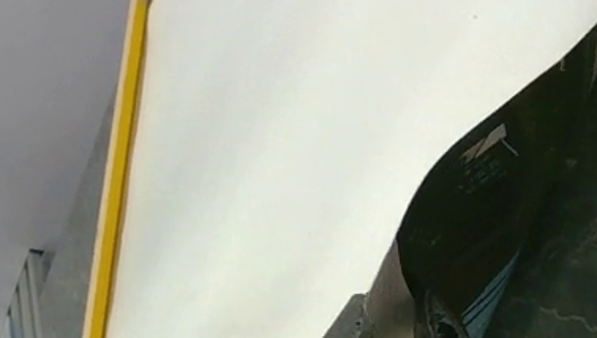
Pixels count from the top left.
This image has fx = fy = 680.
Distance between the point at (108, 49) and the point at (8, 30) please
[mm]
79 mm

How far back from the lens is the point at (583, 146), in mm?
174 mm

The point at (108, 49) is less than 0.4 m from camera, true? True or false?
false

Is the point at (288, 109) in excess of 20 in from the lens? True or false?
false

